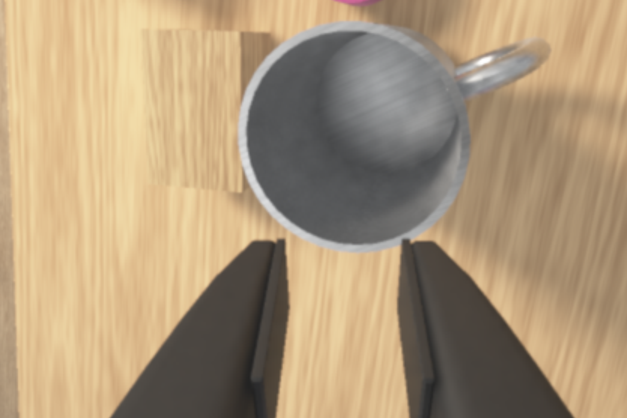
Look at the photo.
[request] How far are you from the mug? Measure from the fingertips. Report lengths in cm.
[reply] approximately 19.6 centimeters
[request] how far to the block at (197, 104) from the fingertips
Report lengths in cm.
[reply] approximately 18.7 centimeters
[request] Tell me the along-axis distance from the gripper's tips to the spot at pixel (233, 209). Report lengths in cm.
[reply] approximately 18.9 centimeters
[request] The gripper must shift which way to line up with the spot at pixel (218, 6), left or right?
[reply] left
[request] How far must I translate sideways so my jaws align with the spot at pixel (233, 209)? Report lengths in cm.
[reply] 6.6 centimeters left
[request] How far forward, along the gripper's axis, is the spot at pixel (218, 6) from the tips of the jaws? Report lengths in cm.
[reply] approximately 22.2 centimeters
